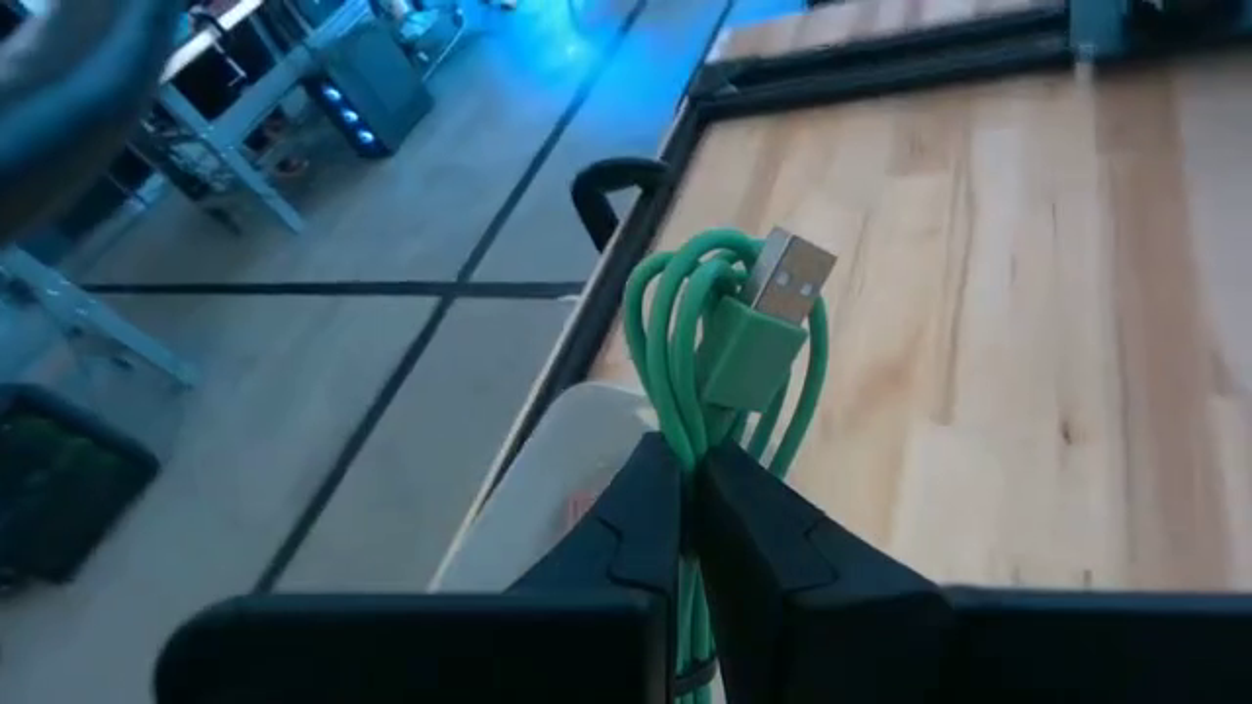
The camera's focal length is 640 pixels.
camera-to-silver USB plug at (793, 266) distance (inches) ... 3.8
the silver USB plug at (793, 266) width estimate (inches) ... 0.5
